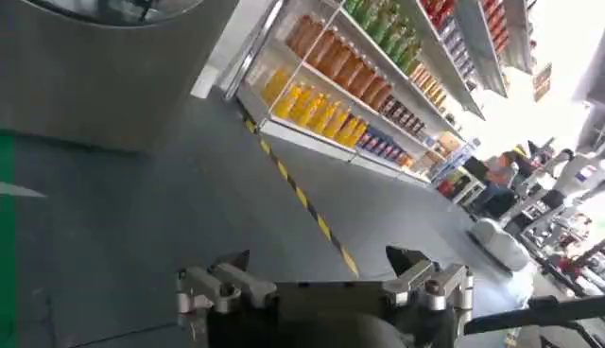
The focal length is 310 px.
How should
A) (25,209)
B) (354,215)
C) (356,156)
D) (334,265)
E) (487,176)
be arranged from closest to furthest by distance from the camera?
1. (25,209)
2. (334,265)
3. (354,215)
4. (356,156)
5. (487,176)

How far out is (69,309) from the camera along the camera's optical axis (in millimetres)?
501

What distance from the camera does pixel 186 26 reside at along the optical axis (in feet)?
2.278

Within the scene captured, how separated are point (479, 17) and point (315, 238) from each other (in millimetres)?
1921

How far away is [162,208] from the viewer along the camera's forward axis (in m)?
0.814

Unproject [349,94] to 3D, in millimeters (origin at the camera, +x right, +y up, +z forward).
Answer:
(280, 558, 2033)

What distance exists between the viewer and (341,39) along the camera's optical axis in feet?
5.950

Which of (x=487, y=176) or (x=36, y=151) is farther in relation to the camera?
(x=487, y=176)

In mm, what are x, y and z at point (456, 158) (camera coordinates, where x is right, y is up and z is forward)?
(1962, 284, 4081)

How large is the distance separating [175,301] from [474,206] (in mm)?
5342

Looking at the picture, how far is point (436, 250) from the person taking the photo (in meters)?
2.202

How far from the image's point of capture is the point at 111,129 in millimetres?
777

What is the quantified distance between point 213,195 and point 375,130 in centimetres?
192.6

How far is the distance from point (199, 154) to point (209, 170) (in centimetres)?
9.2

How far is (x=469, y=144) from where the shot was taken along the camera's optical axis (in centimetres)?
387.2

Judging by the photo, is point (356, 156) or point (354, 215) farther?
point (356, 156)

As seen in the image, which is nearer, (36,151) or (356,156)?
(36,151)

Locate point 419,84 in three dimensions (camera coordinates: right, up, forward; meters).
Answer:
(0.874, 0.737, 2.413)

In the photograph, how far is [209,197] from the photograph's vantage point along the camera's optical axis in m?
0.987

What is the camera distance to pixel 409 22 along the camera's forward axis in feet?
6.391

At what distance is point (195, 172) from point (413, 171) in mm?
3151

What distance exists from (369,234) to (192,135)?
980 mm

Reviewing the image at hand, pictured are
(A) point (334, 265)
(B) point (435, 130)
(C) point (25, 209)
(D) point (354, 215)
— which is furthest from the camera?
(B) point (435, 130)
